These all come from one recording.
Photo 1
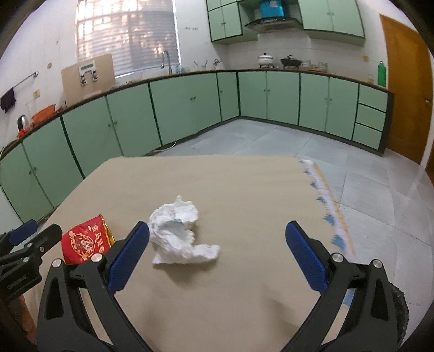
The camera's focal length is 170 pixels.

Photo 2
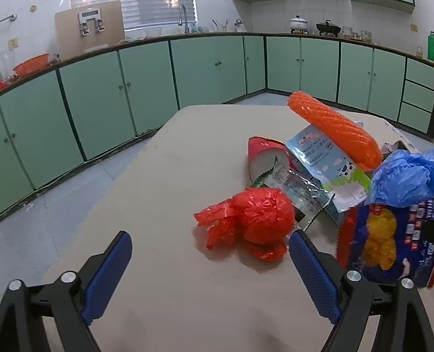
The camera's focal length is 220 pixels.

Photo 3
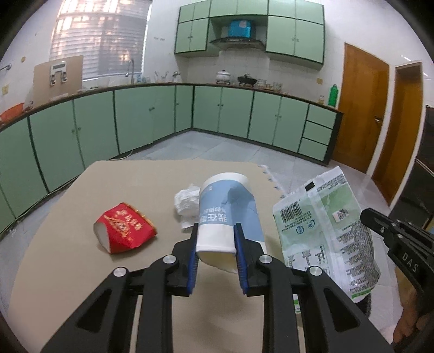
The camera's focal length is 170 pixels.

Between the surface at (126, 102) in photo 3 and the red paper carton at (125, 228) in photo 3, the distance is 1.61m.
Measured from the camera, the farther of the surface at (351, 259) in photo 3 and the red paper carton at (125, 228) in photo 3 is the red paper carton at (125, 228) in photo 3.
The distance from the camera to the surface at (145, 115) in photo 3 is 1.63m.
